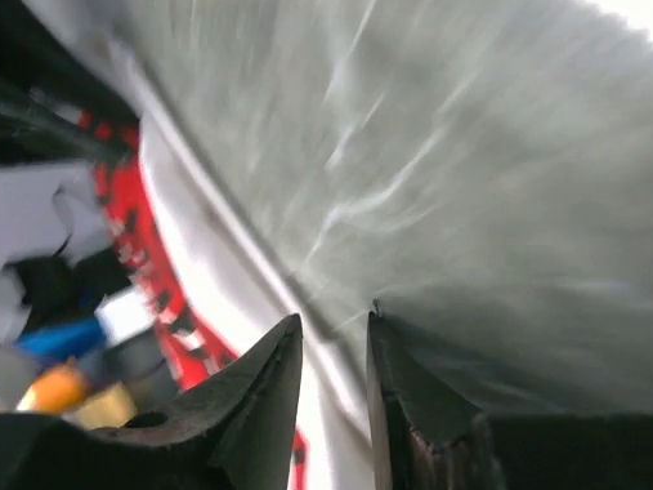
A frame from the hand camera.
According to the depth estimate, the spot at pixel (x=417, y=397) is 0.085 meters from the camera.
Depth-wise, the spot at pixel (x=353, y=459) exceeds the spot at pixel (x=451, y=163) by 0.098 meters.
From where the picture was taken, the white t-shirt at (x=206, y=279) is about 0.234 meters away.
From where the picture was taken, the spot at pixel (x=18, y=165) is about 0.257 meters away.
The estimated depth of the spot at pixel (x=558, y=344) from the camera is 0.090 meters.
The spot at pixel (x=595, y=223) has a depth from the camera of 0.073 meters.
